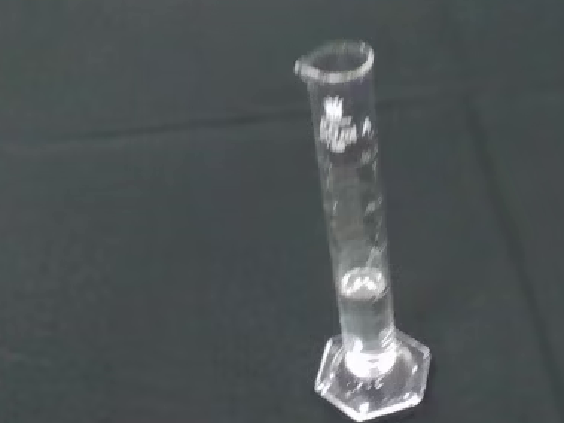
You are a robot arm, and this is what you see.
<question>Where along the depth axis is the cylinder seen at (354,233), counting from the camera (inches)? A rough figure will do.</question>
<answer>Looks like 16 inches.</answer>
<question>Where along the depth axis is point (179,48), counting from the camera (inches)? A rough figure will do.</question>
<answer>Looks like 30 inches.</answer>
<question>Where along the depth axis is point (90,161), counting from the camera (inches)? A rough figure will do.</question>
<answer>Looks like 26 inches.</answer>
<question>Where along the depth axis is point (18,166), counting from the camera (inches)? A rough figure will do.</question>
<answer>Looks like 26 inches.</answer>
